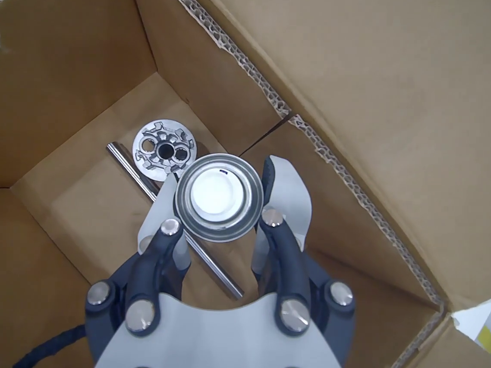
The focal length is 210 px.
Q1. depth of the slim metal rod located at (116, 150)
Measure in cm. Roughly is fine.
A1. It's about 23 cm away.

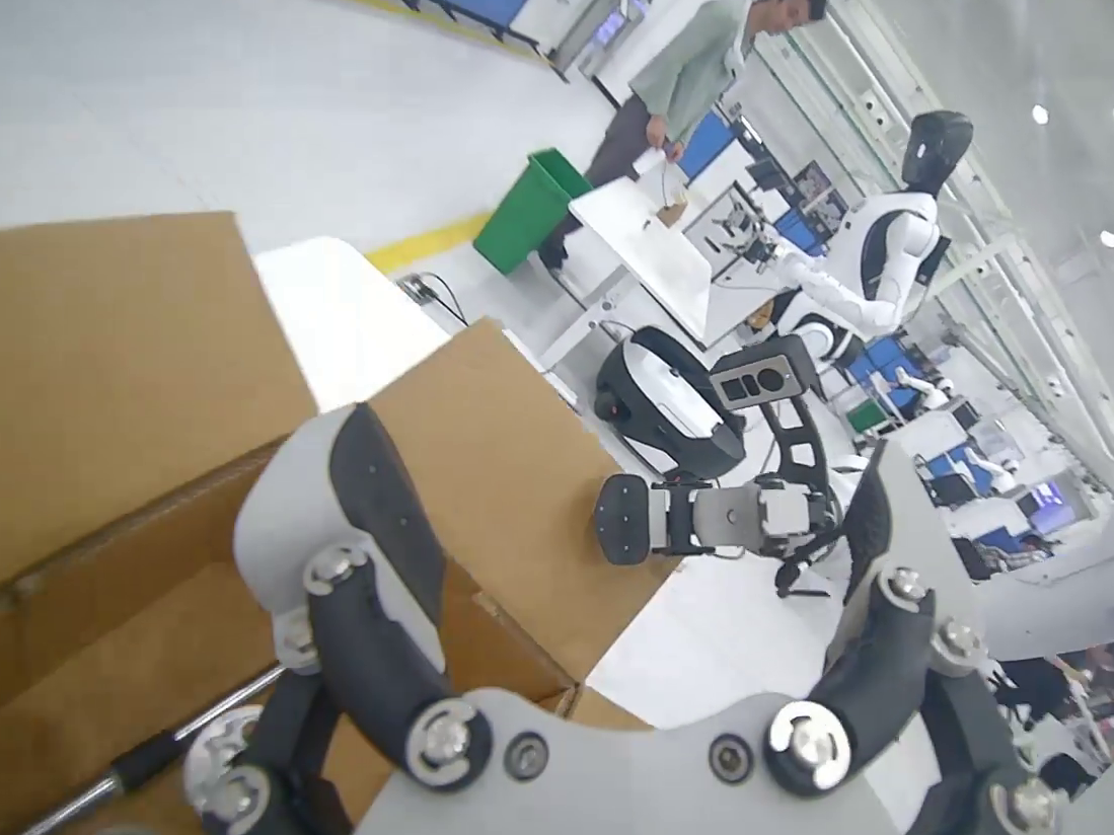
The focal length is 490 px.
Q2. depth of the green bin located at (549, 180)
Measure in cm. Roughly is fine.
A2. It's about 178 cm away.

